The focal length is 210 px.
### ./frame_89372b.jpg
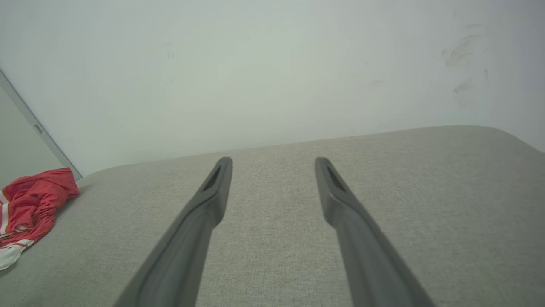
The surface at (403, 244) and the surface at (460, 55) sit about 20.5 in from each other.
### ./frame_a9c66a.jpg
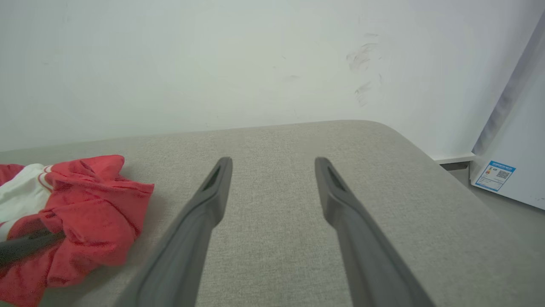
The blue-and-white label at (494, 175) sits 27.4 in from the camera.
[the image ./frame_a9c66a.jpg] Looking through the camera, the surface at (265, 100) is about 24.1 in away.
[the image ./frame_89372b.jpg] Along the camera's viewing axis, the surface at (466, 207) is 9.7 in out.
